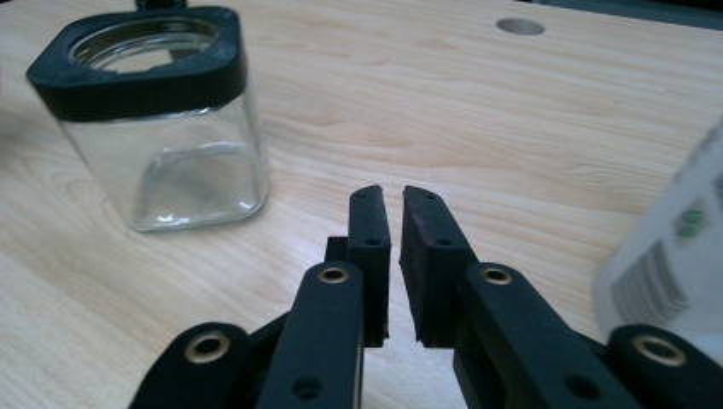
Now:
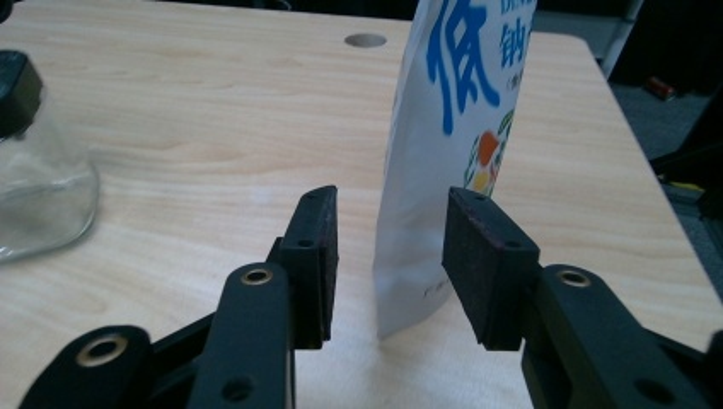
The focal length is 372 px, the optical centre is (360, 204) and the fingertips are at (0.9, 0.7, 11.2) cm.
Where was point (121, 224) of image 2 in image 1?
[293, 204]
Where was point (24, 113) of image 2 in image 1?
[243, 79]
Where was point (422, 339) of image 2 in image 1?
out of view
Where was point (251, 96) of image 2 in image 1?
[405, 77]
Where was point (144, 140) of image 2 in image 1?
[300, 113]
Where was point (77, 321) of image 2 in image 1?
[262, 308]
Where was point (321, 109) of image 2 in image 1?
[485, 101]
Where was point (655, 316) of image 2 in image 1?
out of view
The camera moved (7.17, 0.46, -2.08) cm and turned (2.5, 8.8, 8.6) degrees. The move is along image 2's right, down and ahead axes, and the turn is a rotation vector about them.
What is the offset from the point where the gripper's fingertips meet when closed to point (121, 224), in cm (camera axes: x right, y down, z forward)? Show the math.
Same point in image 1: (293, 204)
Lens distortion: small
With the camera's turn undone = (293, 204) rotated by (-2.5, -8.8, -8.6) degrees = (234, 235)
Shift in x = 234 − 121 = 113 px
Pixels from centre = 234 − 360 = -126 px
Depth = (focal length × move right − pixels from centre × move ahead) ÷ shift = (372 × 7.17 − (-126) × (-2.08)) ÷ 113 = (2667.24 − 262.08) ÷ 113 = 2405.16 ÷ 113 = 21.3 cm
Right of the camera = (x − centre x) × depth ÷ focal length = (121 − 360) × 21.3 ÷ 372 = -13.7 cm
Down from the camera = (y − centre y) × depth ÷ focal length = (224 − 204) × 21.3 ÷ 372 = 1.1 cm
From the fingertips = (right, down, depth) − fingertips = (-13.7, 1.1, 21.3) − (0.9, 0.7, 11.2) = (-14.6, 0.4, 10.1) cm
Would closing now pinch that exact spot? no
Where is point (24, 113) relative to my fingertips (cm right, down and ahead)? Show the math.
Same point in image 1: (243, 79)
Lens distortion: small
With the camera's turn undone = (243, 79) rotated by (-2.5, -8.8, -8.6) degrees = (161, 113)
Shift in x = 161 − 24 = 137 px
Pixels from centre = 161 − 360 = -199 px
Depth = (focal length × move right − pixels from centre × move ahead) ÷ shift = (372 × 7.17 − (-199) × (-2.08)) ÷ 137 = (2667.24 − 413.92) ÷ 137 = 2253.32 ÷ 137 = 16.4 cm
Right of the camera ≈ -15.0 cm
Down from the camera ≈ -4.1 cm
From the fingertips = (right, down, depth) − fingertips = (-15.0, -4.1, 16.4) − (0.9, 0.7, 11.2) = (-15.9, -4.8, 5.2) cm
Would closing now pinch that exact spot? no
